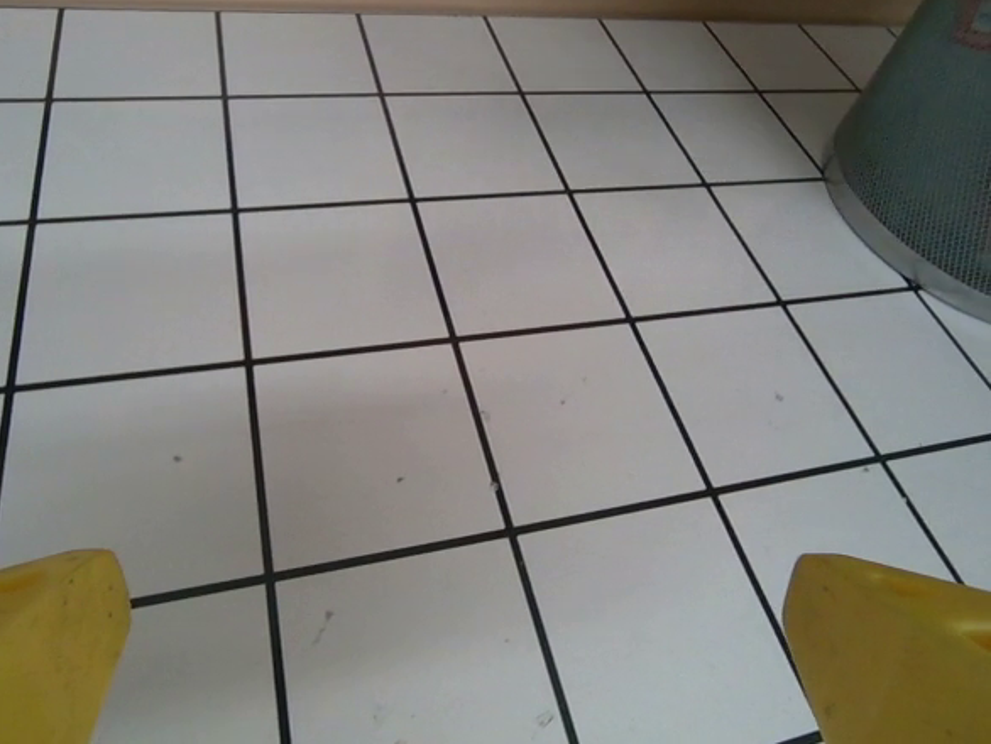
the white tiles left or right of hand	Left.
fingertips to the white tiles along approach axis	17.5 centimetres.
